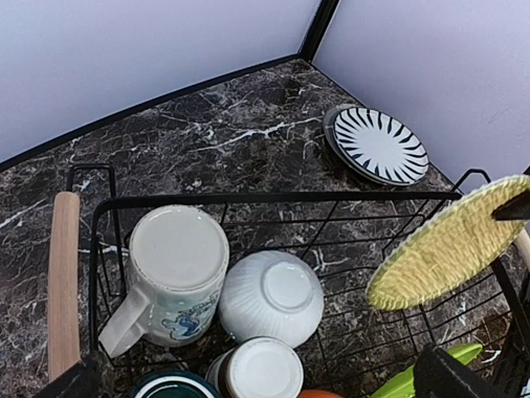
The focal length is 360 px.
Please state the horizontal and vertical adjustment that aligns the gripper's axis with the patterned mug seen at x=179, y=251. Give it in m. Left 0.058 m, down 0.061 m.
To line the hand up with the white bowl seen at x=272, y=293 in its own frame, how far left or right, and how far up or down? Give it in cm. Right 1.3 cm, down 14.6 cm.
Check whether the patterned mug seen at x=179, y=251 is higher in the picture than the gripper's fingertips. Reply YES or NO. YES.
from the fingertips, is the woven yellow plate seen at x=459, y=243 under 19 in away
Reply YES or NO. YES.
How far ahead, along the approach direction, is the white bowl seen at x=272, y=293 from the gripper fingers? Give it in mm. ~200 mm.
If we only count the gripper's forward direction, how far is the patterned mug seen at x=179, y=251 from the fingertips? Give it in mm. ~148 mm.
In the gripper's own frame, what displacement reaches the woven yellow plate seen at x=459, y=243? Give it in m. Right 0.181 m, down 0.080 m, forward 0.179 m.
